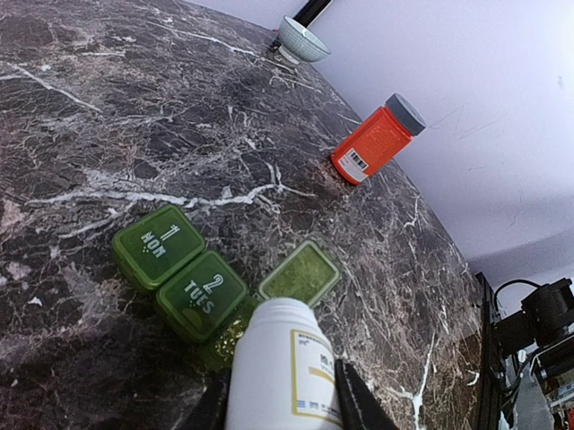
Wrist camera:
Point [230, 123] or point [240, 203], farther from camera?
Point [230, 123]
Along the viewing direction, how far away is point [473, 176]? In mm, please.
547 millimeters
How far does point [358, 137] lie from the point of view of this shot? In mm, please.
323 millimeters
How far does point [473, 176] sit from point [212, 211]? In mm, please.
575 millimeters
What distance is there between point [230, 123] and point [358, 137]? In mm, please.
144 millimeters
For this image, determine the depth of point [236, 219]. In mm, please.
201 millimeters
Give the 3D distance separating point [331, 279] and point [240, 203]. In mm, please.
87 millimeters
